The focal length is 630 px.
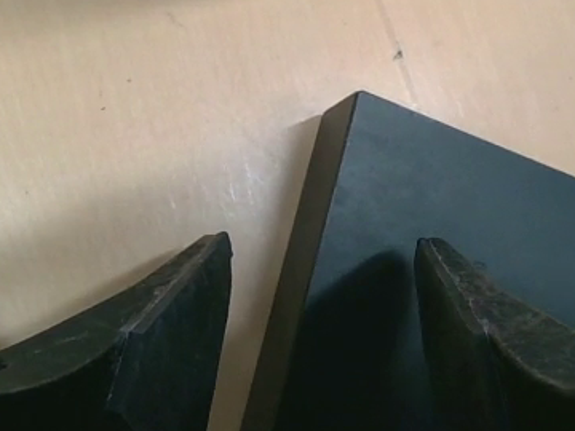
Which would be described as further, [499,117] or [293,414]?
[499,117]

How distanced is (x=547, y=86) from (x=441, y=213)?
8.0 centimetres

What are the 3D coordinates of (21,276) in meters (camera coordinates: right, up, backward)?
(-0.061, -0.014, -0.151)

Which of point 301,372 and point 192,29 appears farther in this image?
point 192,29

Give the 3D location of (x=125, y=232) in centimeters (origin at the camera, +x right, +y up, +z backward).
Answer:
(-3.9, -0.4, -15.9)

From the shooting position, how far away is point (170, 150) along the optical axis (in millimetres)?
164

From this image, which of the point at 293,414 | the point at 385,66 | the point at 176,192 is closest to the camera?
the point at 293,414

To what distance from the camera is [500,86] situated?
0.197 m

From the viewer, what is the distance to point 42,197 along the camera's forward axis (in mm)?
154

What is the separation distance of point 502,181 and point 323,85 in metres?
0.057

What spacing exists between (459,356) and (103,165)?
4.04 inches

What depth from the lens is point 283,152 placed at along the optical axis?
0.173 meters

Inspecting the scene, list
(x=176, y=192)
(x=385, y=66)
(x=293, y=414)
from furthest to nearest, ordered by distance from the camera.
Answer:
(x=385, y=66) → (x=176, y=192) → (x=293, y=414)

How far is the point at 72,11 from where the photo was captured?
0.522 ft

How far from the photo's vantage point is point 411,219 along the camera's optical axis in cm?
15.4

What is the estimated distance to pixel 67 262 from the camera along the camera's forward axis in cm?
15.4

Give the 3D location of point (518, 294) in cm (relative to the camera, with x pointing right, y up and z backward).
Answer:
(6.1, -2.1, -16.2)

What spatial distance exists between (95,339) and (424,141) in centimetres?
9.8

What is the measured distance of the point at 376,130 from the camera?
15.4 centimetres

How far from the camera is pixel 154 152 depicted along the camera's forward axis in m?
0.162

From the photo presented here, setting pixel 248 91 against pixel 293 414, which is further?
pixel 248 91

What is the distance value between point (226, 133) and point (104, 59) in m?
0.035

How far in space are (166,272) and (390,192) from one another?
0.197ft
